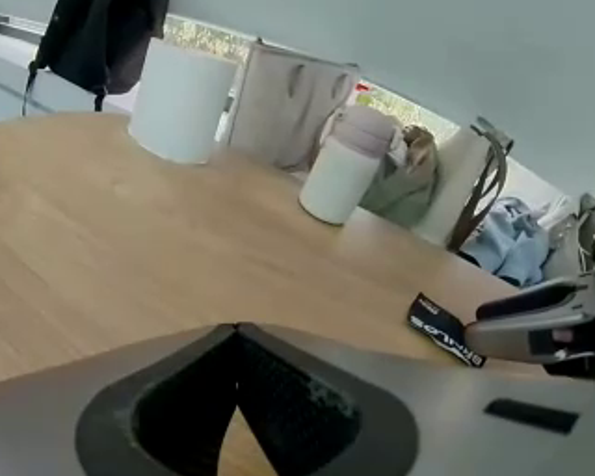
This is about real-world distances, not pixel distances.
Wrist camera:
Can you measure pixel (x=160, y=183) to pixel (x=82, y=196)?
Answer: About 8.2 cm.
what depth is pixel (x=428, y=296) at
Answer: About 30.3 cm.
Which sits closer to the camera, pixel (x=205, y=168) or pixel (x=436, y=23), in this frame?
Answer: Pixel (x=205, y=168).
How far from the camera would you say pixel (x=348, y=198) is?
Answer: About 32.3 cm.
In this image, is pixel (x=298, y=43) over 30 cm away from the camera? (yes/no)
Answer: Yes.
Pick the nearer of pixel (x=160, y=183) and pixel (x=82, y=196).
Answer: Pixel (x=82, y=196).
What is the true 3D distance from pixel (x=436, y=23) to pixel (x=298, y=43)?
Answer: About 33.5 cm.
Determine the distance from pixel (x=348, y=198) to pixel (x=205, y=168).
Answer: About 17.3 cm.
